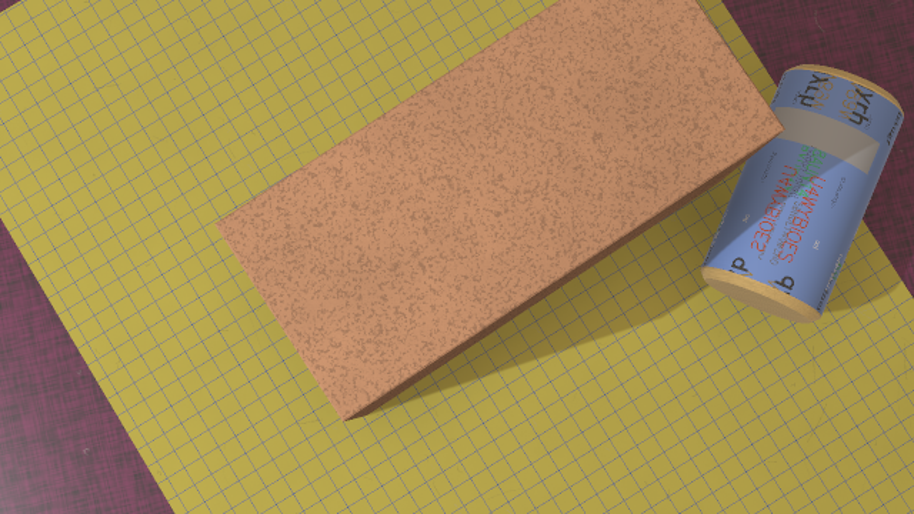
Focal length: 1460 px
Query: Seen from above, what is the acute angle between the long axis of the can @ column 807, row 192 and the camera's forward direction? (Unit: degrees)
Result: 24 deg
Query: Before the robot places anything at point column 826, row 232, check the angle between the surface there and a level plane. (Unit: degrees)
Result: 25 deg
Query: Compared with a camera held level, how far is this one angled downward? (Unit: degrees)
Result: 85 deg
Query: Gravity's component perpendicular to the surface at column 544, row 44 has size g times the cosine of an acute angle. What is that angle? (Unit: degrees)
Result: 0 deg
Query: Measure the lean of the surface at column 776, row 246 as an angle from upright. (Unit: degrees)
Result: 78 deg
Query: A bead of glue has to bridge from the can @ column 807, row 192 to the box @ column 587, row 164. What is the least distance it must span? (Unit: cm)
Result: 0.6 centimetres
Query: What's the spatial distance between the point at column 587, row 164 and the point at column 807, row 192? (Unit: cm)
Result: 15.6 centimetres
